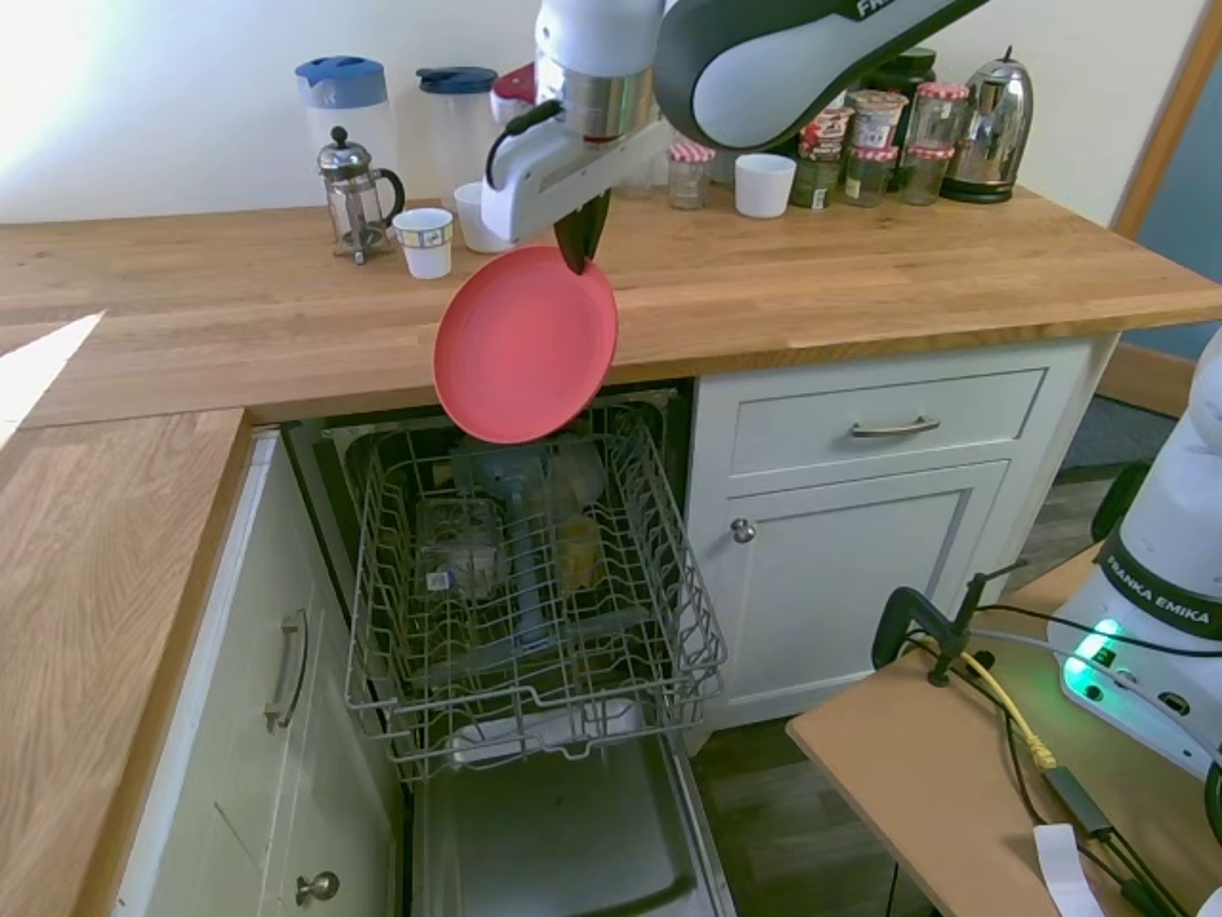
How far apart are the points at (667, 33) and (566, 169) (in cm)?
16.9
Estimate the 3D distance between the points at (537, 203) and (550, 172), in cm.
2.4
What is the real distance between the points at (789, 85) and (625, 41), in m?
0.133
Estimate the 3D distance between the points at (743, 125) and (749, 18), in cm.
5.4
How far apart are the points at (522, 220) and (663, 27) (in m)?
0.181
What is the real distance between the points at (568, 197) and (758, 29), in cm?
22.9
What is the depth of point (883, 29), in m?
0.391
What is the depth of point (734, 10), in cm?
38.6
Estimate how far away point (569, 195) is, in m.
0.586
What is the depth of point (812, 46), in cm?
39.3
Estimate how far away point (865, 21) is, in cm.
38.6
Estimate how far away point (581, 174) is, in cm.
57.9
